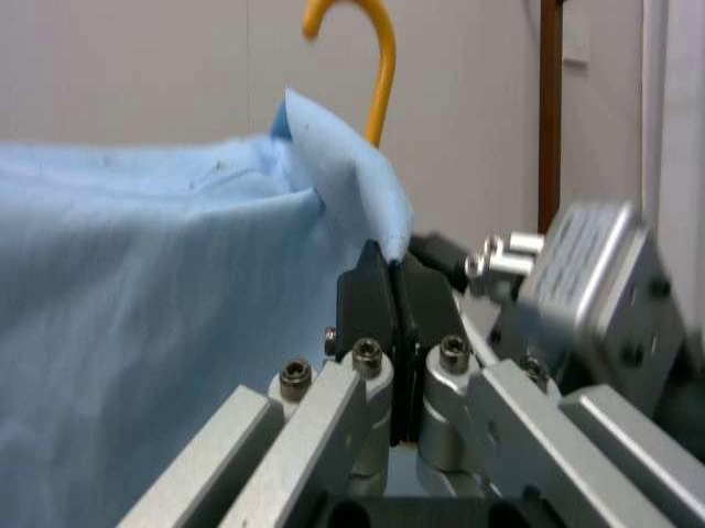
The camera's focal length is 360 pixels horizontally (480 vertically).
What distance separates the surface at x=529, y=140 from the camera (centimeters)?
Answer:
about 92.1 cm
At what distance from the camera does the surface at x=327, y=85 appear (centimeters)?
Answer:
about 76.4 cm
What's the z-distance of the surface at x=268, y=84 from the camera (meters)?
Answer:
about 0.728 m
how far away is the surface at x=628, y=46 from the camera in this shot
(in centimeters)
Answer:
about 101.5 cm
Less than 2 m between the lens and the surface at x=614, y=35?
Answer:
yep
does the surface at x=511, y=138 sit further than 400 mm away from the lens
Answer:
yep
